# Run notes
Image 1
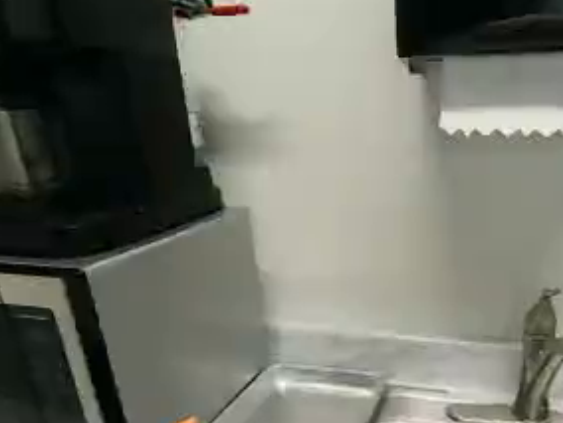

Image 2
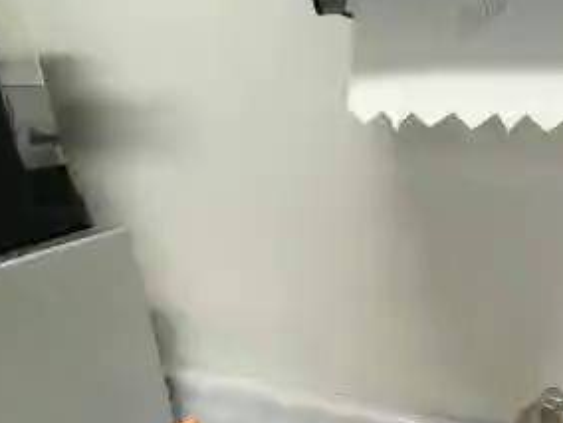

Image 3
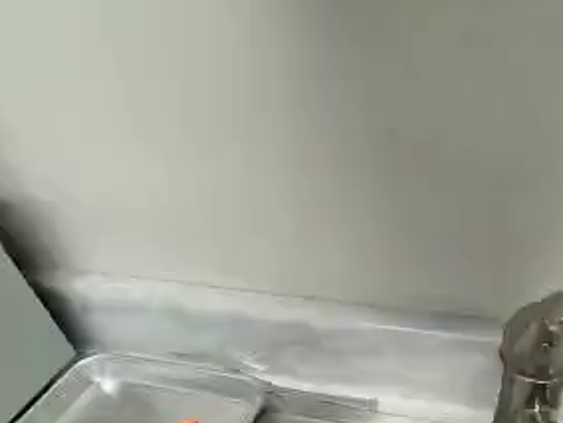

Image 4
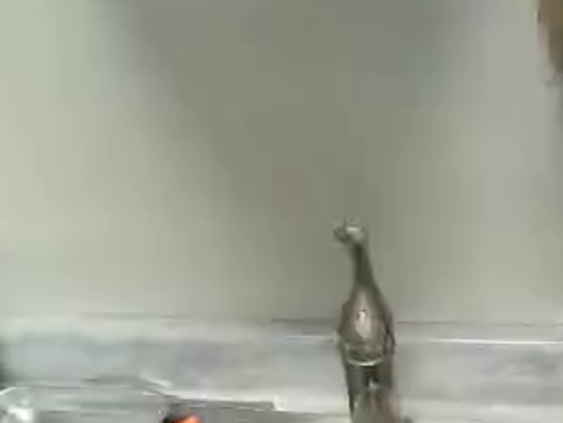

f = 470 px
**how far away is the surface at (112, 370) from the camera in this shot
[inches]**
23.8 inches from the camera.

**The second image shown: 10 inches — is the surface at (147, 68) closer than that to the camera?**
No.

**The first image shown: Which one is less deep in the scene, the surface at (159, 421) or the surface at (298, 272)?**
The surface at (159, 421) is closer to the camera.

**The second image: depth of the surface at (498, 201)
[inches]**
The surface at (498, 201) sits about 17.7 inches away.

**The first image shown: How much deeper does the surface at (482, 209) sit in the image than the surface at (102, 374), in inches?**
Depth difference is 7.4 inches.

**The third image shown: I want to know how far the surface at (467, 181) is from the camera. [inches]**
It's roughly 13.8 inches from the lens.

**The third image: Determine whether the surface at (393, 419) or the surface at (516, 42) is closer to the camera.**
Looks like the surface at (516, 42).

